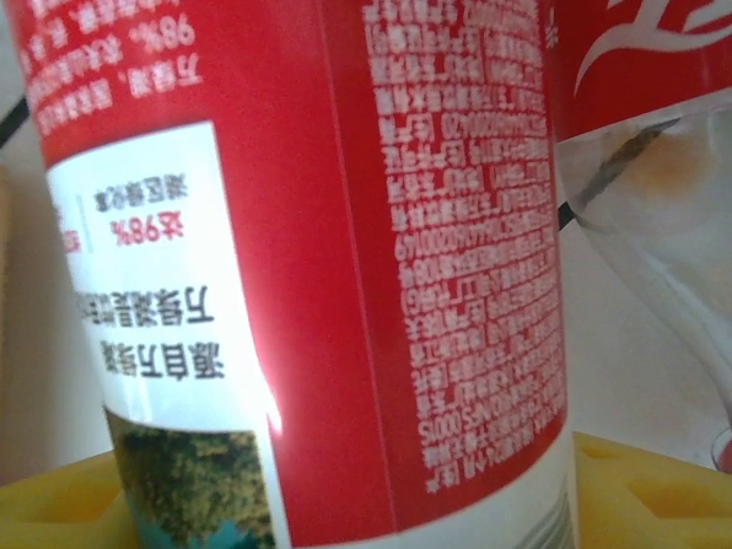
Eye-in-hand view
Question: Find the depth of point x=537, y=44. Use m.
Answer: Approximately 0.060 m.

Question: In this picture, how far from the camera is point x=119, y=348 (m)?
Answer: Approximately 0.052 m.

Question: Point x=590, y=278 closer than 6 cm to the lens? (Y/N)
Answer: N.

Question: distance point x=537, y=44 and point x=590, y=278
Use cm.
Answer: Approximately 6.3 cm.

